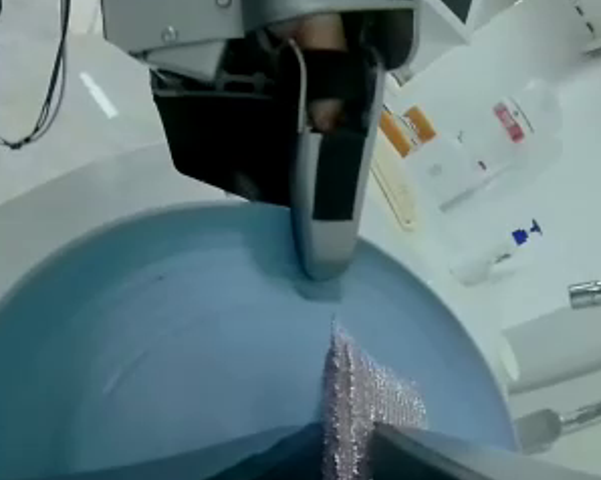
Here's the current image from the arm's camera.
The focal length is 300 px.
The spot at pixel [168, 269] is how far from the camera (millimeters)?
Around 122 mm.
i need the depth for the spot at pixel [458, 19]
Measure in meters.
The camera is 0.101 m from the spot at pixel [458, 19].
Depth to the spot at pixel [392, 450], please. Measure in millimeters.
80 mm or so.
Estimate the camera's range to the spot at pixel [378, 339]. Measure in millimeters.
The depth is 156 mm.
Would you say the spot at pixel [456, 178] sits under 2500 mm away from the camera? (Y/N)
Y.
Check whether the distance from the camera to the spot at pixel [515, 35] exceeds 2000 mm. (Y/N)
Y.
